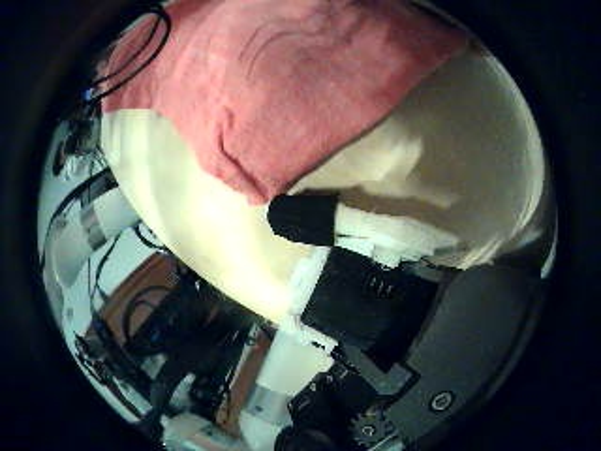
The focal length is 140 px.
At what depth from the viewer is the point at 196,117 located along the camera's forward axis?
0.05 meters

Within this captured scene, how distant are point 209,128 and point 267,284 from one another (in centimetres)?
10.1

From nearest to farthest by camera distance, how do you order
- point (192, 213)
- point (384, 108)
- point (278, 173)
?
point (384, 108), point (278, 173), point (192, 213)

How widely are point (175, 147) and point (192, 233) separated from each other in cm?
6.6

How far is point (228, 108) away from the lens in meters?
0.04

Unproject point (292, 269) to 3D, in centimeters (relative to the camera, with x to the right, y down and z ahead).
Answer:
(-0.2, 2.8, 7.9)

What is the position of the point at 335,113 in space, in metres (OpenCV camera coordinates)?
(0.013, -0.035, 0.037)

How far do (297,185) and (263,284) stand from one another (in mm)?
79

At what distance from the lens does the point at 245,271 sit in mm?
97

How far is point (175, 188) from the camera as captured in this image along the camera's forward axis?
3.11 inches

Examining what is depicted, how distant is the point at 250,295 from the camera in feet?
0.38

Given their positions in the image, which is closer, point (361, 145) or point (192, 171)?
point (361, 145)

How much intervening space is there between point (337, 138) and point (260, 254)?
0.232ft

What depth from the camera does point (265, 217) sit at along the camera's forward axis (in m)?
0.07

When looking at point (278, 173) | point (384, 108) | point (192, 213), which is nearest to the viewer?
point (384, 108)

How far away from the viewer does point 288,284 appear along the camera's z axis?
3.46 inches

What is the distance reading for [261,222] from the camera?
6.8 cm

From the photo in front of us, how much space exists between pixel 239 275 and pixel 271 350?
142 millimetres

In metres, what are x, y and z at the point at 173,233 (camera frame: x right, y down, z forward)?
(-0.123, 0.012, 0.114)

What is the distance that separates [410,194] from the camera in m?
0.04

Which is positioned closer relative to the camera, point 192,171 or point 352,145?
point 352,145

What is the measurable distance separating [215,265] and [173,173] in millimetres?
81
